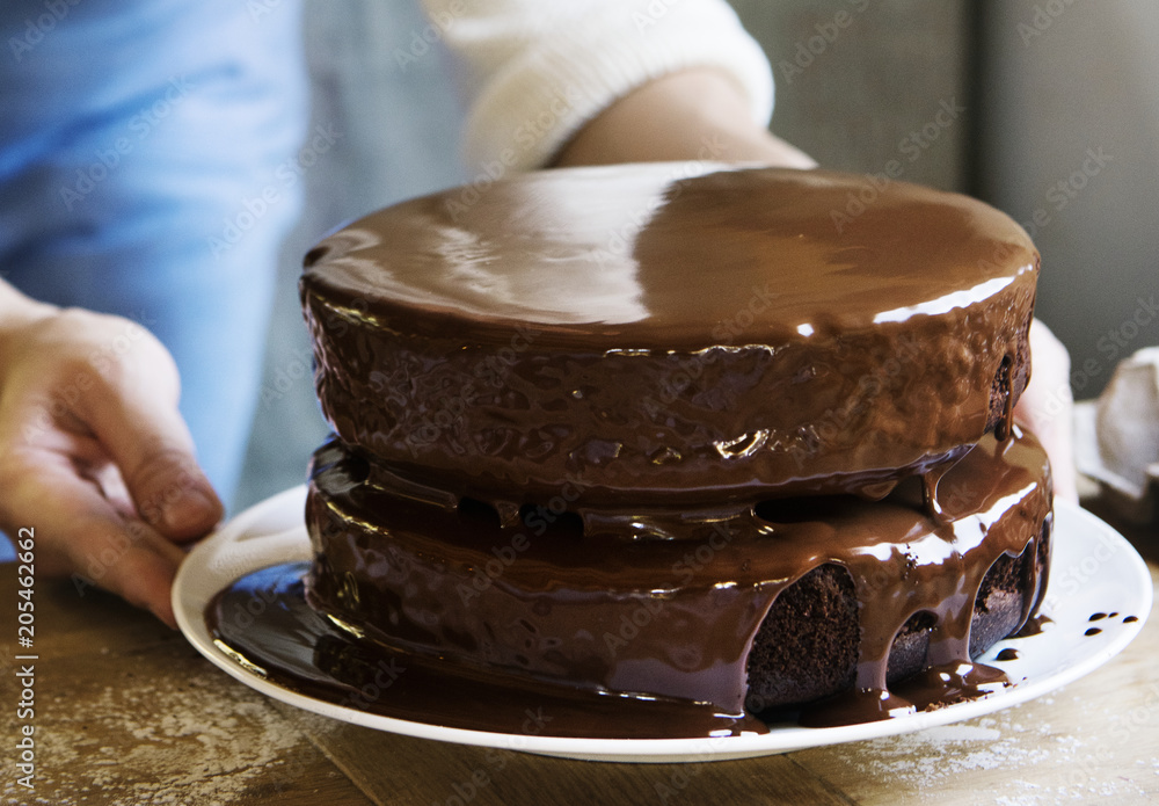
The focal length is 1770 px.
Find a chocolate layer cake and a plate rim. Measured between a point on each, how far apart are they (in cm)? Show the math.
Chocolate layer cake: pixel (684, 437), depth ≈ 47.0 cm
Plate rim: pixel (603, 749), depth ≈ 44.8 cm
Difference across the image ≈ 8.2 cm
Depth difference = 47.0 - 44.8 = 2.2 cm
Straight-line distance = √(difference across the image² + depth difference²) = √(8.2² + 2.2²) = 8.5 cm
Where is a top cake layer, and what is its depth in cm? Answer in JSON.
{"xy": [672, 332], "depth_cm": 46.3}
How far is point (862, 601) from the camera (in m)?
0.487
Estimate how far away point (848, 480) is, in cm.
48.5
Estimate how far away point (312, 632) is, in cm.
53.9
